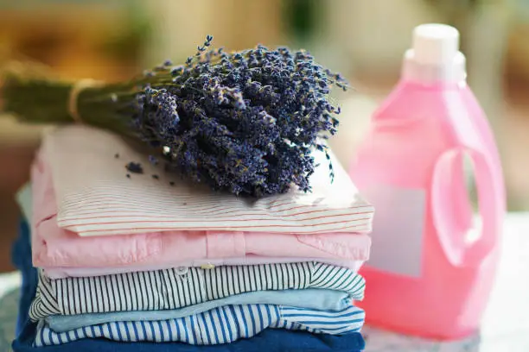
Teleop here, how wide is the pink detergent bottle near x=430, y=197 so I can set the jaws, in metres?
0.12 m.

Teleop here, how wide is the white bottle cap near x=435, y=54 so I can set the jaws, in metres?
0.06 m.

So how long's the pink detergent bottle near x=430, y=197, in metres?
0.28 m.

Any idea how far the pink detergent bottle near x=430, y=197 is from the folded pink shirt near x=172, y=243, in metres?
0.24 m.

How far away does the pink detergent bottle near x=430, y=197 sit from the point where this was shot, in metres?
0.97 m.

